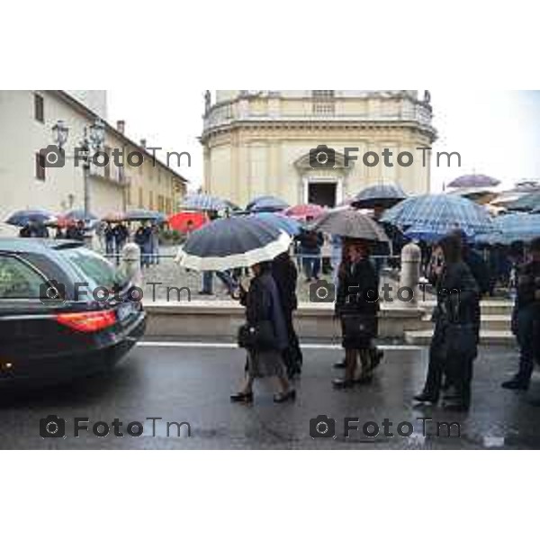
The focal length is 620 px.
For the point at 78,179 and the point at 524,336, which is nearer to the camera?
the point at 524,336

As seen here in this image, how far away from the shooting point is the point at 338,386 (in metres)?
5.71

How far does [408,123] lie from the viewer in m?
21.0

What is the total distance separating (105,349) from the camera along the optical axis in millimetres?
5098

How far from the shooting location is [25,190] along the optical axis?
13891mm

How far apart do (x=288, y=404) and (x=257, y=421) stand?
0.49m

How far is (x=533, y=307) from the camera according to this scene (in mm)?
5559

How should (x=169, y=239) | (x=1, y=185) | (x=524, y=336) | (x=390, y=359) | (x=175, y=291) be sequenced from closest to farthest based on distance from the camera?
(x=524, y=336)
(x=390, y=359)
(x=175, y=291)
(x=1, y=185)
(x=169, y=239)

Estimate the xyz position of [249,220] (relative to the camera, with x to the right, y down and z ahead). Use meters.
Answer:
(-0.16, -0.39, 4.89)

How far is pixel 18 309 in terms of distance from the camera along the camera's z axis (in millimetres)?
4949

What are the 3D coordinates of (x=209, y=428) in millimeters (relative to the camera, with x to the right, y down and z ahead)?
(-456, 1191, 4656)

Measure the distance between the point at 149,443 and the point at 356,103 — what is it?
18.7m

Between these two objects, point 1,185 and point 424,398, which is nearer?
point 424,398

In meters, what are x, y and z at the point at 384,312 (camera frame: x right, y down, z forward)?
(1.44, 0.54, 7.78)

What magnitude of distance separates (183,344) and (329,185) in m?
17.0

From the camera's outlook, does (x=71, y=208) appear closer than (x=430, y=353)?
No

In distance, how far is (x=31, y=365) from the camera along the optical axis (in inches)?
194

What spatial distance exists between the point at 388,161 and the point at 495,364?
41.2ft

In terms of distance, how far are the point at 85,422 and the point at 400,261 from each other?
5112 mm

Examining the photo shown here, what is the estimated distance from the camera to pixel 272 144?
2350 cm

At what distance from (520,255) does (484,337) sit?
118 cm

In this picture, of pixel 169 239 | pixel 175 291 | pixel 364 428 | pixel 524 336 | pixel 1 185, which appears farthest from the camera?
pixel 169 239

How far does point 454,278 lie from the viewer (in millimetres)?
4891
